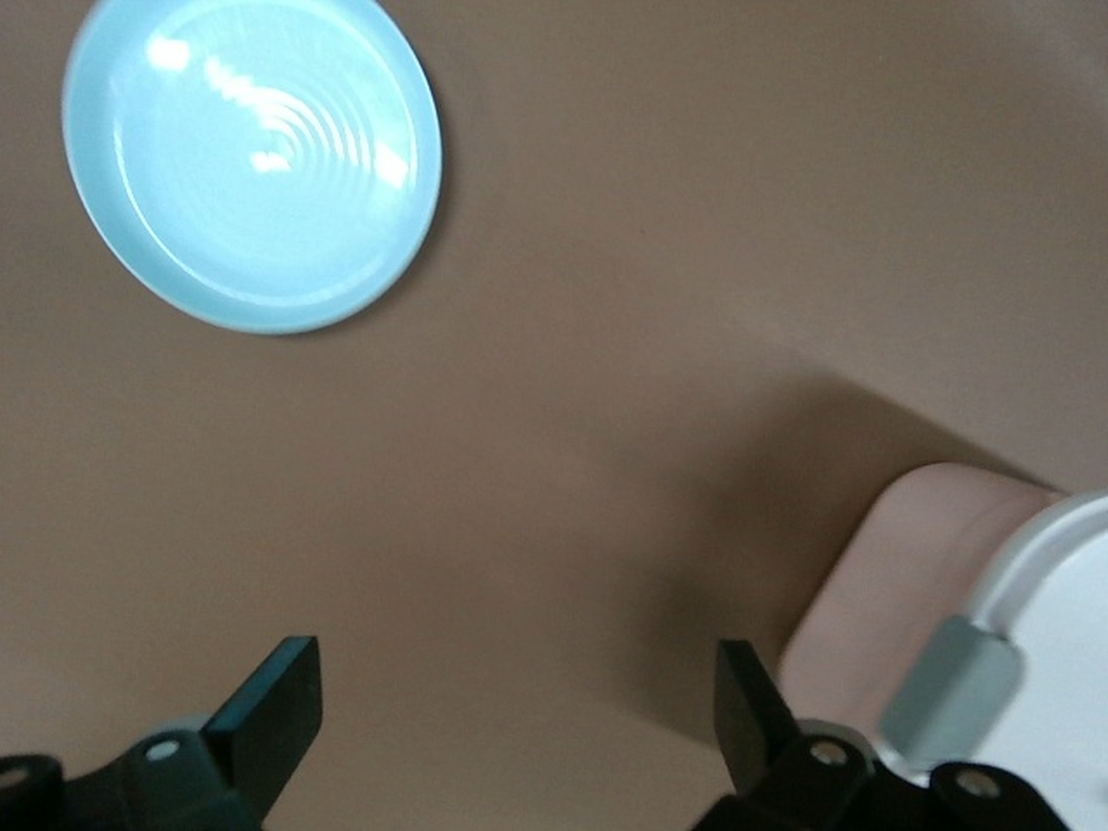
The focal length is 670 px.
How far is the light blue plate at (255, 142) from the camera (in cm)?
33.4
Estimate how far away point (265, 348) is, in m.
0.38
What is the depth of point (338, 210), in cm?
35.8
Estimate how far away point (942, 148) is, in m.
0.38
